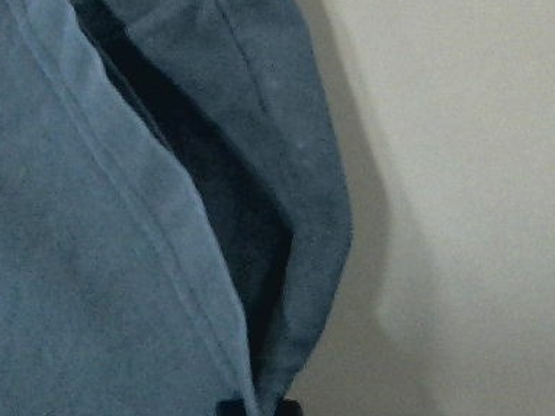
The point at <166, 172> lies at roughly 18 cm from the camera.
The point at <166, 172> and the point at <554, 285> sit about 10 cm from each other.
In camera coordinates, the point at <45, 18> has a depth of 20 cm.
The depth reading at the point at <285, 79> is 18 cm.
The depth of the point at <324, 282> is 17 cm.
